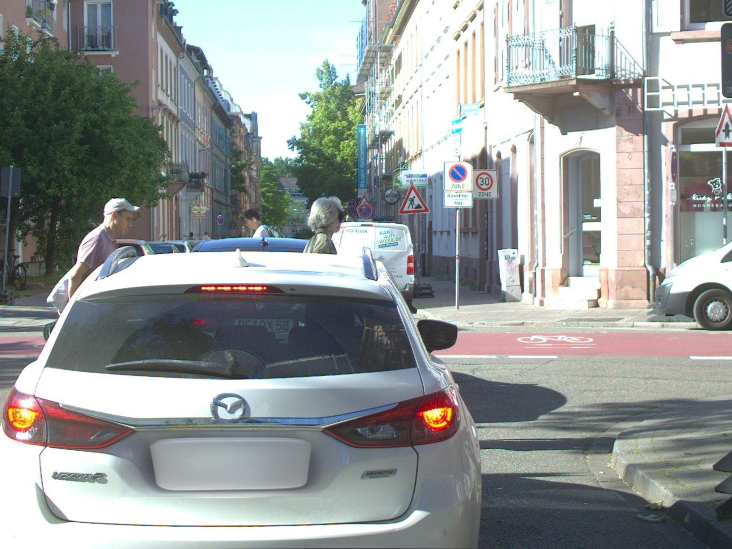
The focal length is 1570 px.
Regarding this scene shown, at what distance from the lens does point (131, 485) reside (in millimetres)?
5136

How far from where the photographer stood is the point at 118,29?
68657 mm

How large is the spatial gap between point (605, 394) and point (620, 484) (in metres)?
4.97

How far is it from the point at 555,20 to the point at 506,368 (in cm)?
1487

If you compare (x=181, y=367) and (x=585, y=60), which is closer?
(x=181, y=367)

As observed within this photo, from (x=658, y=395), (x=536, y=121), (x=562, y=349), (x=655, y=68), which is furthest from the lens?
(x=536, y=121)

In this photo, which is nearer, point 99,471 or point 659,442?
point 99,471

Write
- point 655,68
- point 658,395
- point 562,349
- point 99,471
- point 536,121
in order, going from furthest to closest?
point 536,121
point 655,68
point 562,349
point 658,395
point 99,471

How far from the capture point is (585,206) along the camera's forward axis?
30660 millimetres

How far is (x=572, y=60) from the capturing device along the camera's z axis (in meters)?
30.4

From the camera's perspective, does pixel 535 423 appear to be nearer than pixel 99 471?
No

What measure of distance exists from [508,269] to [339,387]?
34209 mm

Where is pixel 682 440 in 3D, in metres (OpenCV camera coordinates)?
(2.24, 1.17, 11.12)

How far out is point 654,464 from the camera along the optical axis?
10049 millimetres

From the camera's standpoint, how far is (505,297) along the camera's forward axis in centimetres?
3611

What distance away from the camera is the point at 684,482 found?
9240 mm

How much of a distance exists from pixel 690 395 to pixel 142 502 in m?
10.2

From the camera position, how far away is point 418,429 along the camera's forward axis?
5202 millimetres

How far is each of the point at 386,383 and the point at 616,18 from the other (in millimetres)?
25005

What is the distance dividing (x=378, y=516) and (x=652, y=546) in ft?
10.4

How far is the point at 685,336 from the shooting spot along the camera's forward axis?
22005 mm

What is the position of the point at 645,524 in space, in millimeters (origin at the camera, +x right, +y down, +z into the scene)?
(1516, 1347, 8520)

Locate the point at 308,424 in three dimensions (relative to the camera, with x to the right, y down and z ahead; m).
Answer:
(-0.19, 0.49, 5.13)
